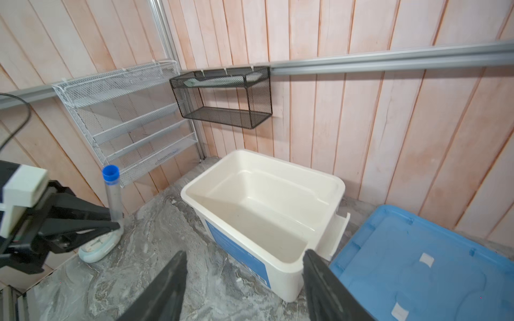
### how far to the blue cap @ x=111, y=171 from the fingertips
19.0 cm in a straight line.

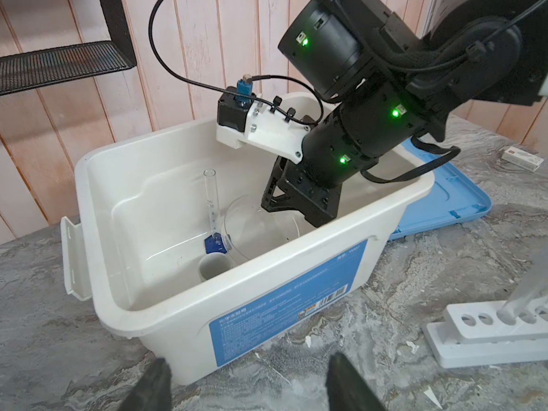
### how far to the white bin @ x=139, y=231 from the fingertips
37.0 cm in a straight line.

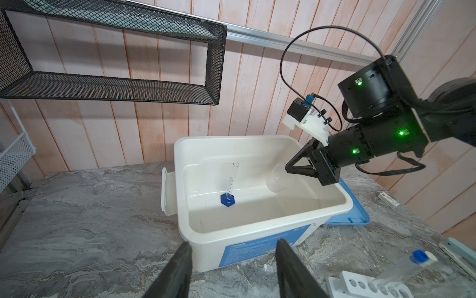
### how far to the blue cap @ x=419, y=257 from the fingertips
36.7 cm in a straight line.

